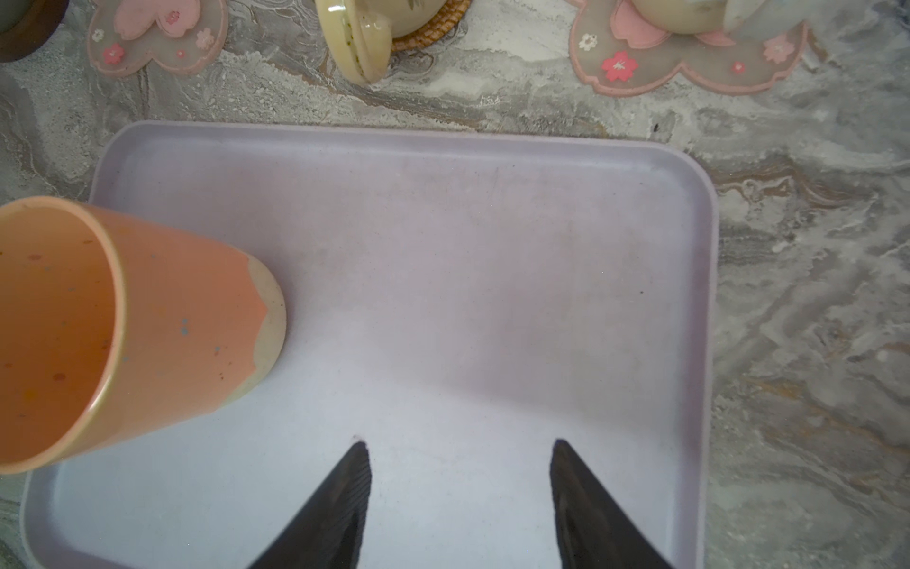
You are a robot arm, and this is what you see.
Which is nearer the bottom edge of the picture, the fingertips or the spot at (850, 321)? The fingertips.
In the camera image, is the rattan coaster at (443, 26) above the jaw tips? Yes.
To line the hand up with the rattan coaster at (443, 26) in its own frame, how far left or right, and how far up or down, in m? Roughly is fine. Left: 0.01 meters and up: 0.13 meters.
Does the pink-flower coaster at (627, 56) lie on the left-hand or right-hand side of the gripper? Right.
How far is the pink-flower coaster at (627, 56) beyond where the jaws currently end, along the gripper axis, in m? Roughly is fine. Roughly 0.16 meters.
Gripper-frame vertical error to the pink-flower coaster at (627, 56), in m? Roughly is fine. Up: 0.11 meters.
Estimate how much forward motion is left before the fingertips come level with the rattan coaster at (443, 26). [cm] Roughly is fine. Roughly 18 centimeters.
